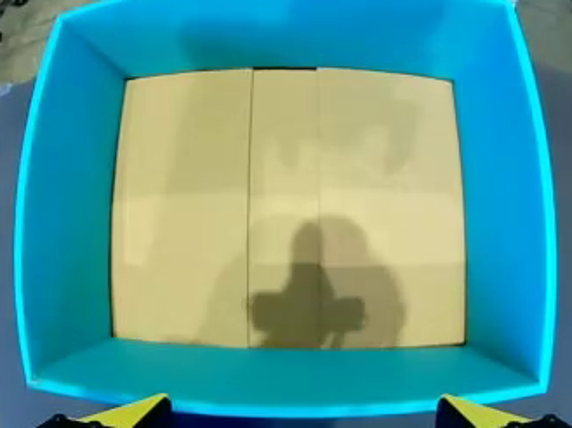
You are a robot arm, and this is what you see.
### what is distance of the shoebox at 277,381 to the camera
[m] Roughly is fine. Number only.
0.23

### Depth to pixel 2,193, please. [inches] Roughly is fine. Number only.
15

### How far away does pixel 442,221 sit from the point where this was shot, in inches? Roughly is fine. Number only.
13

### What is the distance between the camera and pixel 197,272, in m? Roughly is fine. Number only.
0.34

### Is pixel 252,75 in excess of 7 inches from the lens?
yes

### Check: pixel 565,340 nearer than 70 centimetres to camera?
yes

